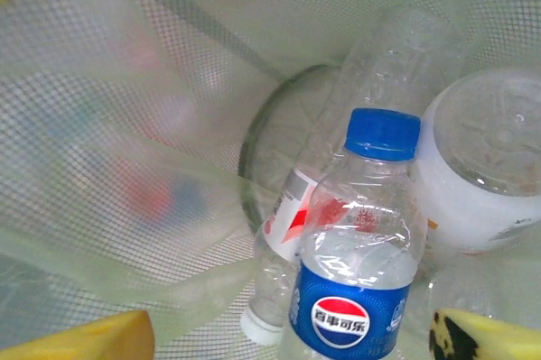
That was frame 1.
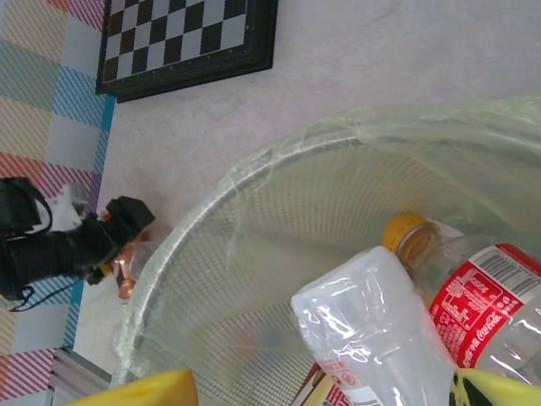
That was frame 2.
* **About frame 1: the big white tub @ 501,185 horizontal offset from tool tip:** 86 millimeters to the right
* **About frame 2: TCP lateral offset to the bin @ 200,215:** 53 millimeters to the left
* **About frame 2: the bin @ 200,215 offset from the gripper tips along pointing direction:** 93 millimeters
